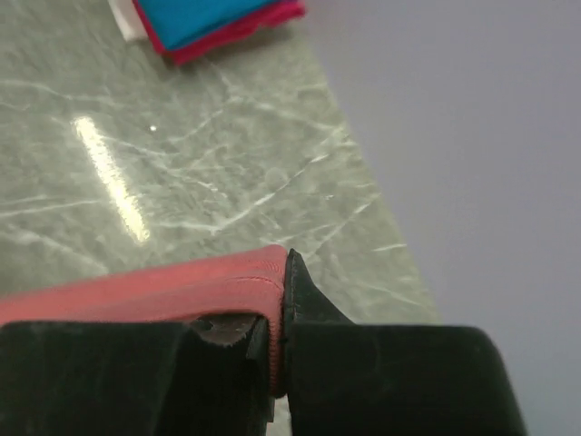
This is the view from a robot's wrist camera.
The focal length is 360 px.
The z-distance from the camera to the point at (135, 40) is 0.44 meters.
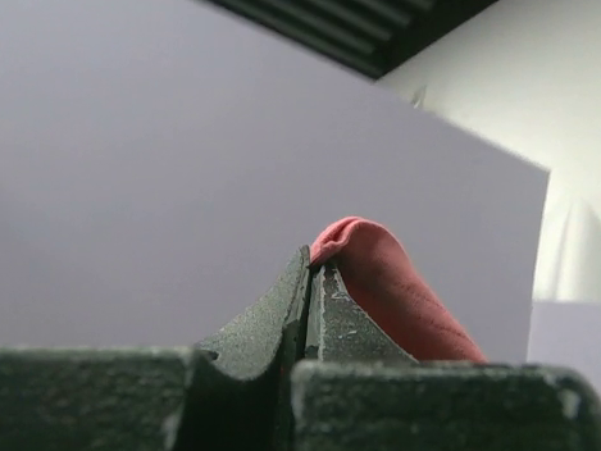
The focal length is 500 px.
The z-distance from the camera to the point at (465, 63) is 1.93 meters.
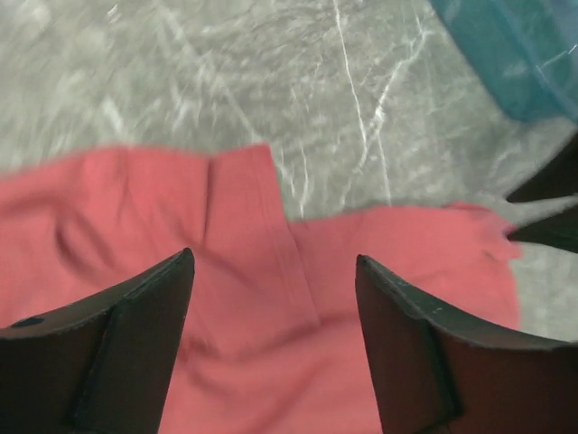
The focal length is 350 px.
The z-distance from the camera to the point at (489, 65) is 0.45 meters.
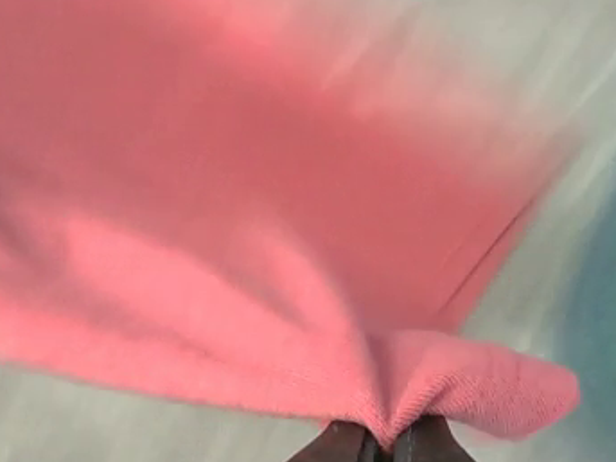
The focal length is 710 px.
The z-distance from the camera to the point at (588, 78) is 0.44 meters.
